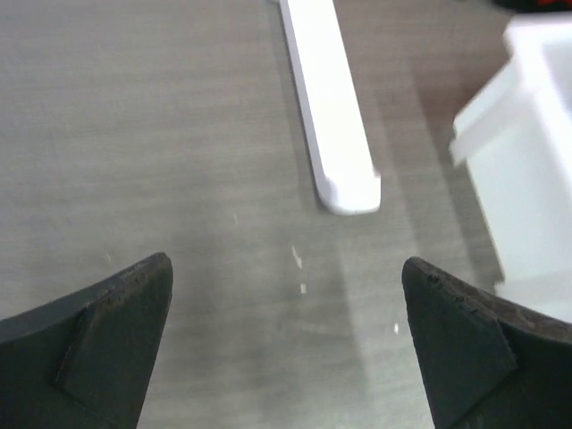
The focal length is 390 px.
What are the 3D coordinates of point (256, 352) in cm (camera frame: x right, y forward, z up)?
(-1.5, 20.2, -7.2)

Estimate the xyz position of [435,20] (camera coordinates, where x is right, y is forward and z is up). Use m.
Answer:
(0.108, 0.276, 0.140)

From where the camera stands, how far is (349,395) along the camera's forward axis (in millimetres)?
200

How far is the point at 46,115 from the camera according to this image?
227mm

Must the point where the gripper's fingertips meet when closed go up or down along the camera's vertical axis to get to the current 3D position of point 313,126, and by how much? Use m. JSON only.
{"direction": "up", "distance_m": 0.069}

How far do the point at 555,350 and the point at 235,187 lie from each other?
184 mm

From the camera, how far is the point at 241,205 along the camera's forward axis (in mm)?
223

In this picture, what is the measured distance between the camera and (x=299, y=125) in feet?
0.791

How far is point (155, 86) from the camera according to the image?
9.42 inches

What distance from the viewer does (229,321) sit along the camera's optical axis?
8.07 inches

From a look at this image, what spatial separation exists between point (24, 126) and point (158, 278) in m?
0.158

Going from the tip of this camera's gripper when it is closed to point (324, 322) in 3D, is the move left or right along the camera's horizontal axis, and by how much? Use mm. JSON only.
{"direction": "right", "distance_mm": 21}

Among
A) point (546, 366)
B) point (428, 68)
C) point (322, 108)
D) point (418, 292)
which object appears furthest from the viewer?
point (428, 68)

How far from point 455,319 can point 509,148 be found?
0.139 metres

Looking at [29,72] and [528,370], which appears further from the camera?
[29,72]

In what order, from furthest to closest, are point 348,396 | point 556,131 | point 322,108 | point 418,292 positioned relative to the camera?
1. point 322,108
2. point 348,396
3. point 556,131
4. point 418,292

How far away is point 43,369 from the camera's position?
73mm

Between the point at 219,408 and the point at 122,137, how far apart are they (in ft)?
0.524

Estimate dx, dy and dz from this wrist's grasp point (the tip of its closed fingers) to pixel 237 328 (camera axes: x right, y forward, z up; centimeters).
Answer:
(-2.6, 5.5, -4.2)

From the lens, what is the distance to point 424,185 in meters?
0.238

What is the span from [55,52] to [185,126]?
94 millimetres

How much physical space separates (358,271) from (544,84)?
0.419ft

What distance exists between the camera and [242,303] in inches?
8.19

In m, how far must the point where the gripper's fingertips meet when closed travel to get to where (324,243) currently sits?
0.076

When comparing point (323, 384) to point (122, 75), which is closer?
point (323, 384)

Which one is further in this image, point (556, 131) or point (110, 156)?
point (110, 156)

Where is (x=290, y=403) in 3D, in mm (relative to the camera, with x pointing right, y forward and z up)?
(3, 197, -97)
